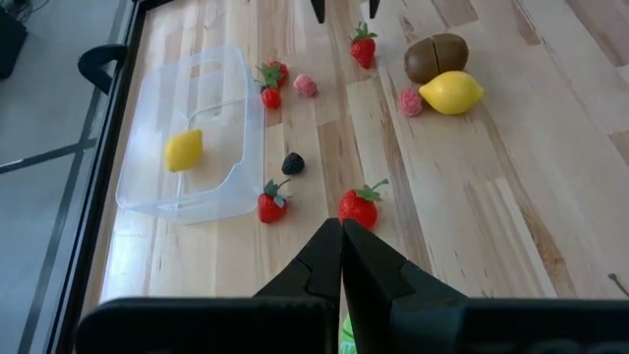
Prompt: Scanning this photo from bottom to top, which do you reach first, the strawberry located at (364, 43) or the dark berry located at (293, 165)?
Response: the dark berry

Prompt: If the gripper's shell got scuffed by the strawberry located at (364, 43), which side, left or right in the camera's view, would the scuff least likely be on?
Response: left

